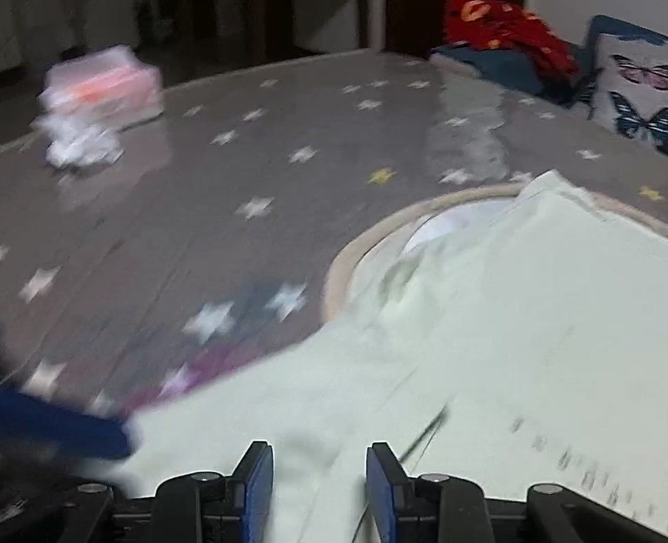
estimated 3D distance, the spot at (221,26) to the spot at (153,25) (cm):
72.6
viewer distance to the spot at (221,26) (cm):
396.2
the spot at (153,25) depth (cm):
413.8
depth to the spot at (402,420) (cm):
19.5
